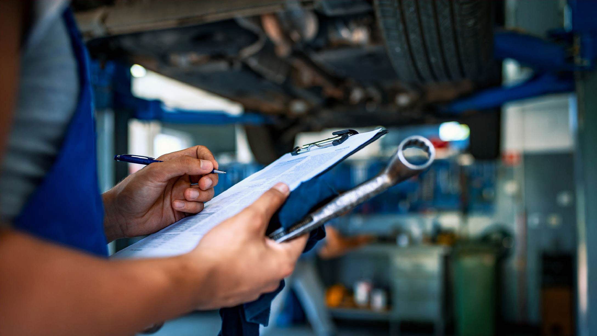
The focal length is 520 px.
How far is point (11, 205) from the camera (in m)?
0.378
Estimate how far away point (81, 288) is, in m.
0.345
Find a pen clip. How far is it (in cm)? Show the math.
Pixel: (136, 156)
Endpoints: (119, 155), (154, 158)
Apparent size = sqrt((154 - 119)**2 + (158 - 155)**2) = 35 px
Actual size ~ 4.5 cm
Distance from the camera = focal length * actual size / apparent size = 520 * 4.5 / 35 = 66.9 cm
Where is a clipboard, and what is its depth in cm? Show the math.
Pixel: (246, 194)
Endpoints: (113, 256), (382, 127)
Apparent size = sqrt((382 - 113)**2 + (256 - 127)**2) = 298 px
Actual size ~ 31.2 cm
Distance from the camera = focal length * actual size / apparent size = 520 * 31.2 / 298 = 54.4 cm
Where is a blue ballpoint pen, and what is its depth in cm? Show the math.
Pixel: (146, 161)
Endpoints: (114, 156), (225, 172)
Apparent size = sqrt((225 - 114)**2 + (172 - 156)**2) = 112 px
Actual size ~ 14.0 cm
Distance from the camera = focal length * actual size / apparent size = 520 * 14.0 / 112 = 65.0 cm
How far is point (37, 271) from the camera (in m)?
0.337
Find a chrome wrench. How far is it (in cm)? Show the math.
Pixel: (363, 189)
Endpoints: (276, 242), (433, 146)
Apparent size = sqrt((433 - 276)**2 + (242 - 146)**2) = 184 px
Actual size ~ 17.2 cm
Distance from the camera = focal length * actual size / apparent size = 520 * 17.2 / 184 = 48.6 cm
